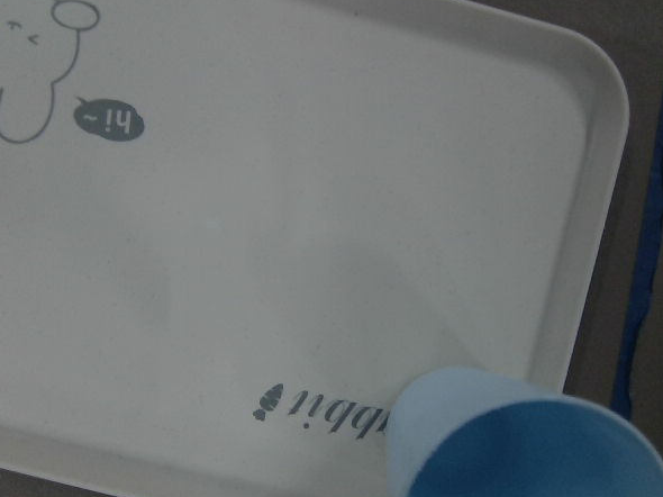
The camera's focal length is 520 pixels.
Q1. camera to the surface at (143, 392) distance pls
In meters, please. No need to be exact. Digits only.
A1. 0.21

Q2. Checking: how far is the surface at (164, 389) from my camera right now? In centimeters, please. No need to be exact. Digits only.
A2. 21

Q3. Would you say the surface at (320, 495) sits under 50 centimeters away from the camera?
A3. yes

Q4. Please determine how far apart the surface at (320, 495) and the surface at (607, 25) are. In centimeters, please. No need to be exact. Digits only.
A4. 23

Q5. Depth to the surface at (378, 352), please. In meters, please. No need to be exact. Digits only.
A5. 0.22

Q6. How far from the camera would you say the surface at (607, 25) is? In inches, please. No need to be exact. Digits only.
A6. 9

